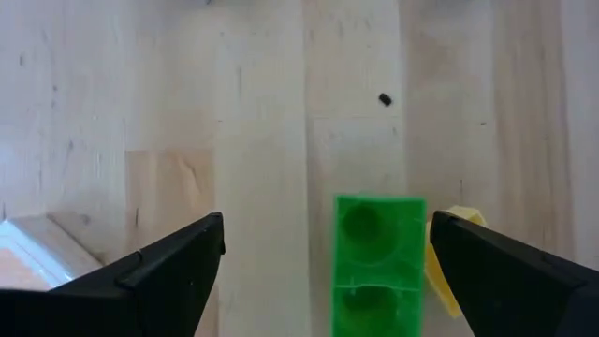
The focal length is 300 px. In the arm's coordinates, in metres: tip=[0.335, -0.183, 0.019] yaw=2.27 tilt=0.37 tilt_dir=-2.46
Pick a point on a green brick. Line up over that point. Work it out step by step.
Green brick: pixel (380, 262)
Spot straight below the gripper: (330, 224)
Gap right in the picture ≈ 0.017 m
Gap up in the picture ≈ -0.013 m
Picture right, in the arm's axes = (cos(yaw), sin(yaw)) = (cos(2.27), sin(2.27)) = (-0.644, 0.765)
Picture up, in the arm's axes = (-sin(yaw), cos(yaw)) = (-0.765, -0.644)
Move = gap right · picture right + gap up · picture up = 0.017 · (-0.644, 0.765) + (-0.013) · (-0.765, -0.644) = (-0.001, 0.021) m
Goal = tip + move = (0.335, -0.183) + (-0.001, 0.021) = (0.334, -0.162) m
Length of the move = √((-0.001)² + 0.021²) = 0.021 m
Already lined up (within 0.02 m)? 0.021 ≥ 0.02, so no
